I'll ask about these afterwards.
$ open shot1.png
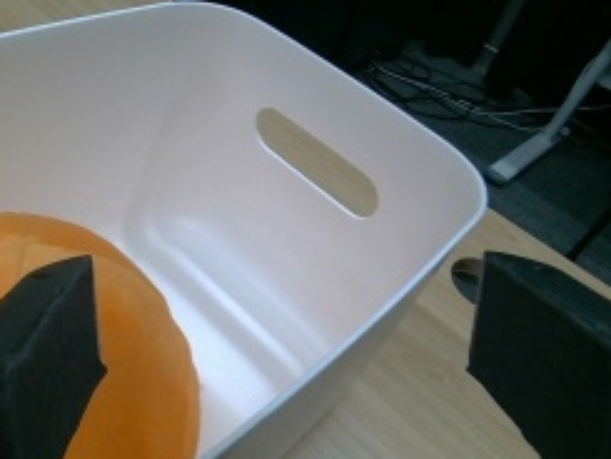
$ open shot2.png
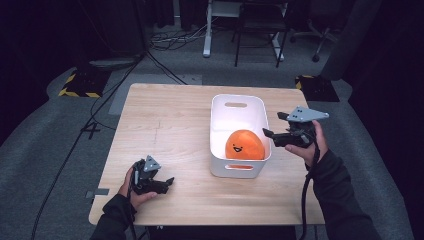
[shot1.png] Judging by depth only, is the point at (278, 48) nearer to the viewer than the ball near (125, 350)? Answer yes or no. no
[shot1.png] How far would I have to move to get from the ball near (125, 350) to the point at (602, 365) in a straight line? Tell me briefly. 11.1 cm or so.
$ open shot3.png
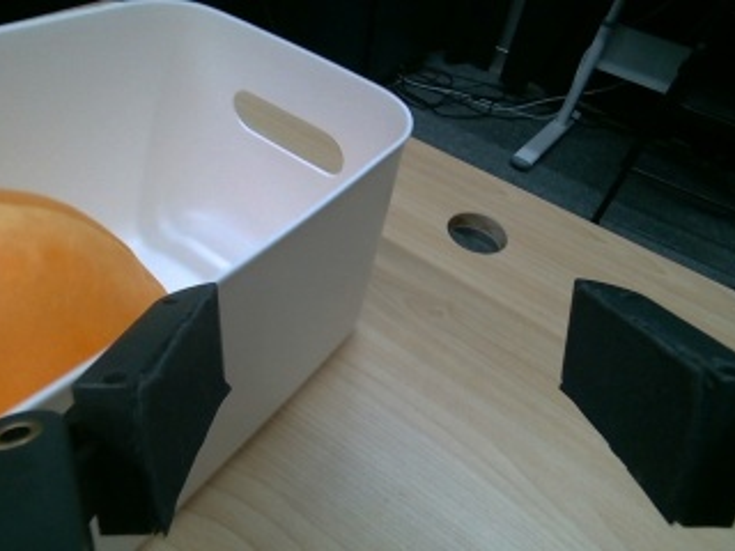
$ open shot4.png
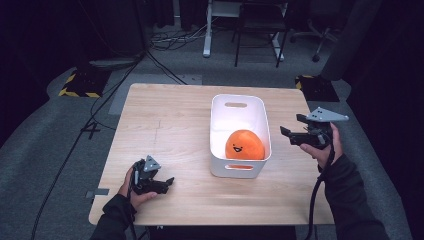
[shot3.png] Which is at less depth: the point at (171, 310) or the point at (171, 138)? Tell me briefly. The point at (171, 310) is nearer.
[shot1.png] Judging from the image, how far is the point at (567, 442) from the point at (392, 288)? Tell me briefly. 19.4 cm or so.
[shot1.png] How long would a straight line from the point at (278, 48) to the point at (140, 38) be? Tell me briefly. approx 6.6 cm
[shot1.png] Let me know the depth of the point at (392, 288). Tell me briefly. Looks like 27.3 cm.
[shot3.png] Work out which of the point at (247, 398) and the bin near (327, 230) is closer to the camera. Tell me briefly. Should be the bin near (327, 230).
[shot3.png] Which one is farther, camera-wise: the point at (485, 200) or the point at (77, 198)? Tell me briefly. Probably the point at (485, 200).
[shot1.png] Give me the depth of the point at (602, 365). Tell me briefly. Approximately 7.3 cm.
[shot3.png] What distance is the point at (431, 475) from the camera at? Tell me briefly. Somewhere near 26.4 cm.
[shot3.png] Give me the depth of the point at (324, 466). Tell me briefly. Around 25.9 cm.
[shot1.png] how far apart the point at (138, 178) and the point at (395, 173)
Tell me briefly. I get 15.5 cm.
